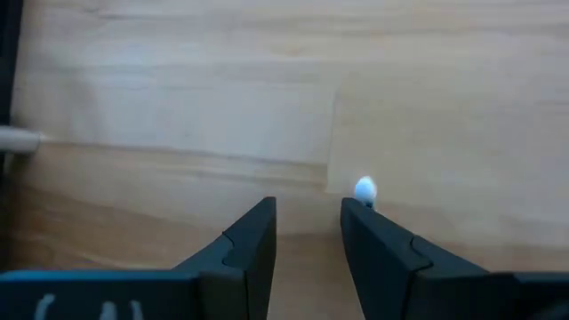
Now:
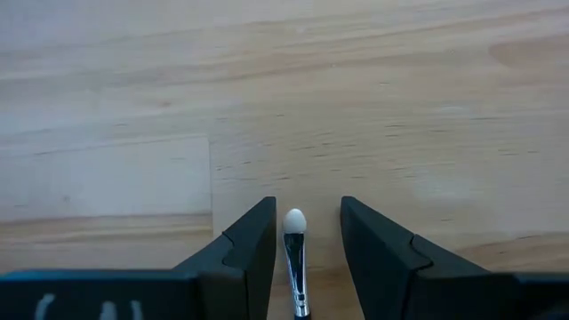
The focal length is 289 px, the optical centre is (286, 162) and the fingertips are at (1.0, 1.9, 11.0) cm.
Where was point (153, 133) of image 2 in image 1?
[279, 80]
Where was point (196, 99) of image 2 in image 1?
[326, 51]
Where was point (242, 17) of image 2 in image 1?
out of view
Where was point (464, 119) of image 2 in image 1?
out of view
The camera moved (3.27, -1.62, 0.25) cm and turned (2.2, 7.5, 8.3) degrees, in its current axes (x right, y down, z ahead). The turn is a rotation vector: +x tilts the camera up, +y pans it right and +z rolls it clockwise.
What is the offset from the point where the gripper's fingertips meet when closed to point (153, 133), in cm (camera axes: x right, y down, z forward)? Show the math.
In image 1: (279, 80)
Lens distortion: small
Corrected for the turn = (279, 80) rotated by (-2.2, -7.5, -8.3) degrees = (230, 95)
Shift in x = 230 - 153 = 77 px
Pixels from centre = 230 - 286 = -56 px
Depth = (focal length * move right - pixels from centre * move ahead) / shift = (289 * 3.27 - (-56) * 0.25) / 77 = (945.03 - (-14)) / 77 = 959.03 / 77 = 12.5 cm
Right of the camera = (x - centre x) * depth / focal length = (153 - 286) * 12.5 / 289 = -5.8 cm
Down from the camera = (y - centre y) * depth / focal length = (133 - 162) * 12.5 / 289 = -1.3 cm
Offset = (right, down, depth) - fingertips = (-5.8, -1.3, 12.5) - (1.0, 1.9, 11.0) = (-6.8, -3.2, 1.5) cm
If I closed now, would that point be between the fingertips? no
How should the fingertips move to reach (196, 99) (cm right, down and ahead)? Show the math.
In image 1: (326, 51)
Lens distortion: small
Corrected for the turn = (326, 51) rotated by (-2.2, -7.5, -8.3) degrees = (272, 62)
Shift in x = 272 - 196 = 76 px
Pixels from centre = 272 - 286 = -14 px
Depth = (focal length * move right - pixels from centre * move ahead) / shift = (289 * 3.27 - (-14) * 0.25) / 76 = (945.03 - (-3.5)) / 76 = 948.53 / 76 = 12.5 cm
Right of the camera = (x - centre x) * depth / focal length = (196 - 286) * 12.5 / 289 = -3.9 cm
Down from the camera = (y - centre y) * depth / focal length = (99 - 162) * 12.5 / 289 = -2.7 cm
Offset = (right, down, depth) - fingertips = (-3.9, -2.7, 12.5) - (1.0, 1.9, 11.0) = (-4.9, -4.6, 1.5) cm
If I closed now, would that point be between the fingertips? no
